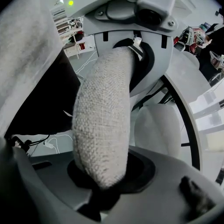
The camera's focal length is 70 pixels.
Can you tell how far the point at column 88, row 89 is from the camera? Give it in cm. Number only.
5.9
Find the distance between the point at column 142, row 84 and the camera. Give it in cm. Number only.
9.2
What's the distance to the point at column 138, row 86 from the camera position? Give it in cm. Number only.
9.6
Which object lies further away from the lens, the point at column 80, row 56 or the point at column 87, row 107?
point at column 80, row 56
Give me the range from the camera to the point at column 146, row 85. Give it in cm. Number only.
9.2
The point at column 139, row 86: more than 7 cm from the lens or not?
yes
